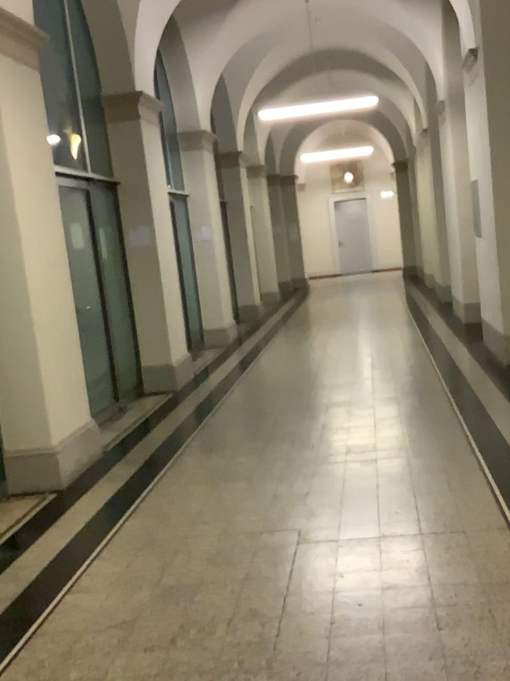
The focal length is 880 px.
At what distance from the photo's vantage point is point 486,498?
4526mm

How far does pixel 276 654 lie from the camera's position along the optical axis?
3115mm

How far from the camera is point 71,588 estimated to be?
397 centimetres

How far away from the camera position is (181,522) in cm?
473

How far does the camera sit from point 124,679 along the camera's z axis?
3.08 m

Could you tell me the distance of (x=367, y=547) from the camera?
405 cm
